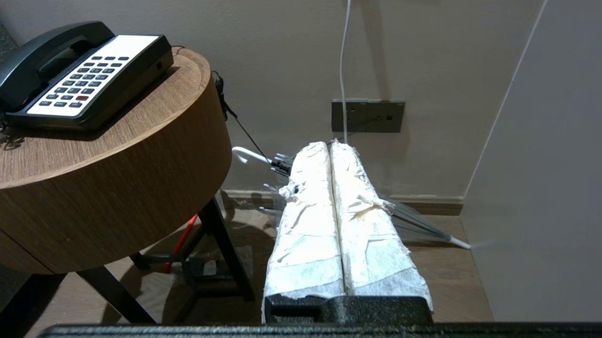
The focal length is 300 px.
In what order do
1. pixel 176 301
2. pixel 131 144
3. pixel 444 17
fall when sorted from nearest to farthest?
pixel 131 144 → pixel 444 17 → pixel 176 301

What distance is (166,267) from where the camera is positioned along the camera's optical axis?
2.940ft

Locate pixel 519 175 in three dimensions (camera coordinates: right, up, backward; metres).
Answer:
(0.448, -0.009, -0.619)

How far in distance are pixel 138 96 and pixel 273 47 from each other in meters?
0.335

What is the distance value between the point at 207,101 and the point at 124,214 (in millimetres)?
184

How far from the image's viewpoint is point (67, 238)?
357mm

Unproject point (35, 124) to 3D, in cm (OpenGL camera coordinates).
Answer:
(-32.0, 5.6, -35.8)

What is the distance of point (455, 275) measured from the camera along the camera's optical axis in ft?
2.726

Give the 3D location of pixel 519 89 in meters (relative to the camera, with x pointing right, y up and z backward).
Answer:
(0.448, 0.168, -0.620)

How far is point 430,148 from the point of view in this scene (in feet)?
2.680

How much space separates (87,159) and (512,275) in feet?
2.586

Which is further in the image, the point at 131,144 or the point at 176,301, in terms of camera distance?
the point at 176,301

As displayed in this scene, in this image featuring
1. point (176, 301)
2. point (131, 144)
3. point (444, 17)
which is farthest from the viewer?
point (176, 301)

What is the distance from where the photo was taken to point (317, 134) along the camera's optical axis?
0.823 meters

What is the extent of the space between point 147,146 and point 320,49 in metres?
0.451

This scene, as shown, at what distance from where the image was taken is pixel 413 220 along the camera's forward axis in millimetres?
849

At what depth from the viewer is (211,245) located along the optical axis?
0.948 metres

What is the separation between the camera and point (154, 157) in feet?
1.194

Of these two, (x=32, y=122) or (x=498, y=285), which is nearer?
(x=32, y=122)

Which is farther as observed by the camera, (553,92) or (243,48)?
(243,48)

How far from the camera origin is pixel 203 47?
0.683m

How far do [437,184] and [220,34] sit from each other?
72.2cm

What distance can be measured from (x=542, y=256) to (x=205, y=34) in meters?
0.803
